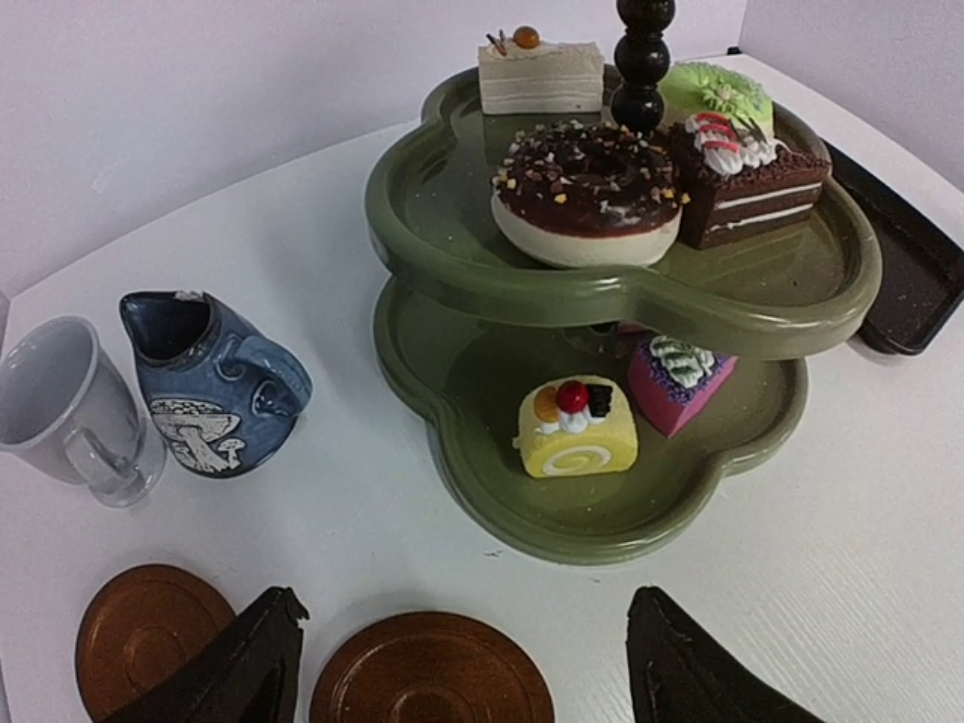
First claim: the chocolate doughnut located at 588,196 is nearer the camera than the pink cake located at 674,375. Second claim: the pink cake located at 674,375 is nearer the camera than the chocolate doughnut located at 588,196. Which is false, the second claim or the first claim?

the second claim

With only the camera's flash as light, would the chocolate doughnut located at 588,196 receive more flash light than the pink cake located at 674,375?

yes

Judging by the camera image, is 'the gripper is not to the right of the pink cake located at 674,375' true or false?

true

